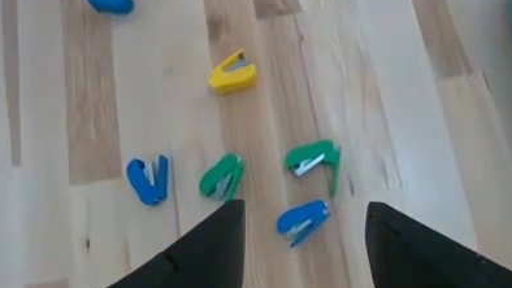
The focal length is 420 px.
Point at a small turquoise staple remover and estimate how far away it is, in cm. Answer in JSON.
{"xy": [302, 219], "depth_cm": 30.6}
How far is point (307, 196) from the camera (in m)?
0.326
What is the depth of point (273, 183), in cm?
33.1
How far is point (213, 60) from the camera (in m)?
0.360
